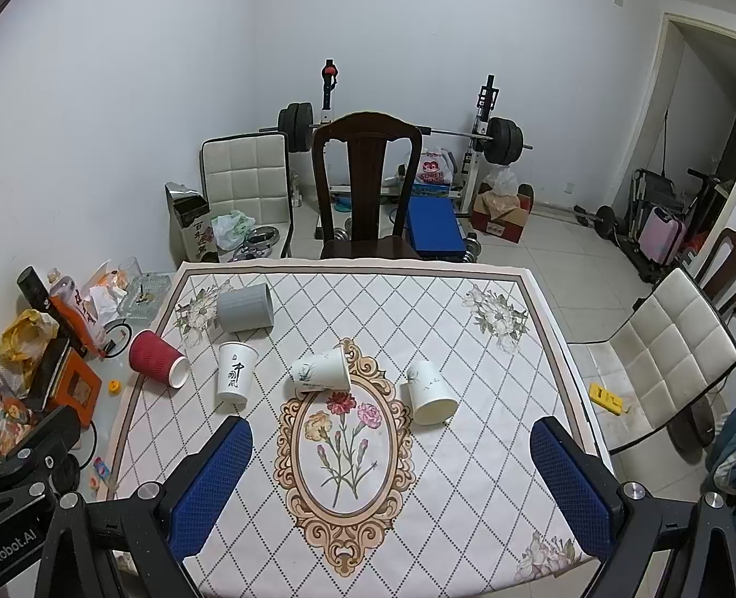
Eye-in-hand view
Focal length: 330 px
Point [342, 182] has a depth from the camera of 247.4 centimetres.
The depth at the white padded chair at pixel [664, 357] is 75.2 centimetres.
The photo places the dark wooden chair at pixel [367, 184] at a depth of 127.9 centimetres.
Weighing the patterned cloth at pixel [448, 524] against the grey cup at pixel [245, 308] for camera distance, the nearer is the patterned cloth.
The vector from the white padded chair at pixel [664, 357] to the dark wooden chair at pixel [367, 184] has a length of 127.2 centimetres.
By my estimate, the red ribbed cup at pixel [156, 359] is 50.2 centimetres from the camera.
The actual distance between the grey cup at pixel [245, 308] and the red ribbed cup at pixel [156, 359] is close to 19.7 centimetres.
